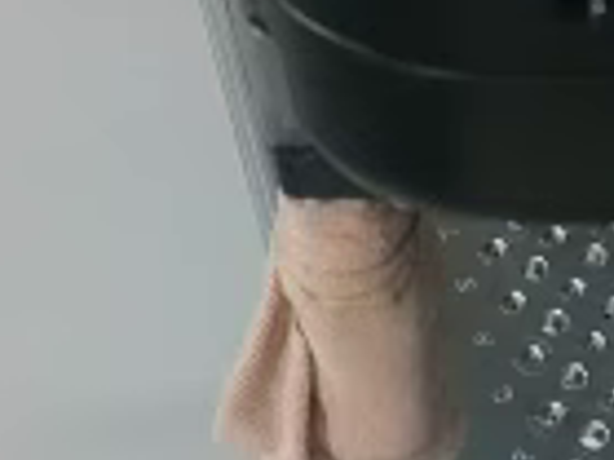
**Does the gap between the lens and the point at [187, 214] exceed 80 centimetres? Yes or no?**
No.

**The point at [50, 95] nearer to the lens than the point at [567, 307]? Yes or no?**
No.

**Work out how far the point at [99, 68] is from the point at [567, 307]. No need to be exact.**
It's about 18 centimetres.

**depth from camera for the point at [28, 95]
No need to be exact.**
Looks like 48 centimetres.

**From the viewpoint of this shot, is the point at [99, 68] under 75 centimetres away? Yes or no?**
Yes.

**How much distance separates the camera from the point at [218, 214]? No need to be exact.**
Its depth is about 45 centimetres.

